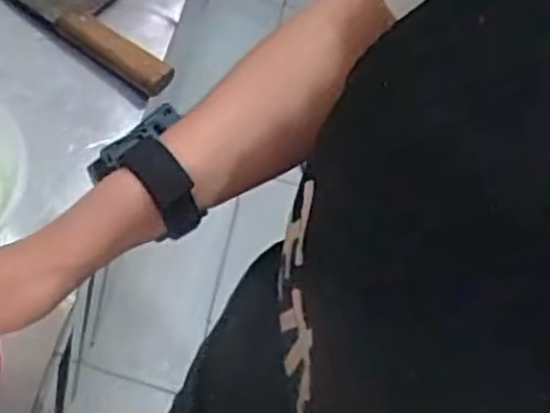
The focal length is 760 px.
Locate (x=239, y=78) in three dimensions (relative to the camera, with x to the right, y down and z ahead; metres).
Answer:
(-0.022, -0.073, 0.444)

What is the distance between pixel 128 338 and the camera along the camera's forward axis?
134.6 cm

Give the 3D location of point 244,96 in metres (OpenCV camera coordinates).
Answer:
(-0.019, -0.061, 0.436)

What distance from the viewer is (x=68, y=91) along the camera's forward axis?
692 millimetres

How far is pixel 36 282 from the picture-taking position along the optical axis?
405 millimetres

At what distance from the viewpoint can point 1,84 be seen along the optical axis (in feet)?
2.222

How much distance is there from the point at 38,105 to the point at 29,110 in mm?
11

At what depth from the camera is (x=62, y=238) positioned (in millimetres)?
419

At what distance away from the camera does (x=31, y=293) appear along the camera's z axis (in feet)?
1.328

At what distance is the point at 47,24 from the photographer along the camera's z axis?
0.725m

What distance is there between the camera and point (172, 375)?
4.605 ft

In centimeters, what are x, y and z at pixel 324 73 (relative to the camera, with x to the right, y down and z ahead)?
(2.3, -7.1, 42.6)

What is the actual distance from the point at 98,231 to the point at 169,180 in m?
0.049

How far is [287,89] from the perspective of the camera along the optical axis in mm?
428
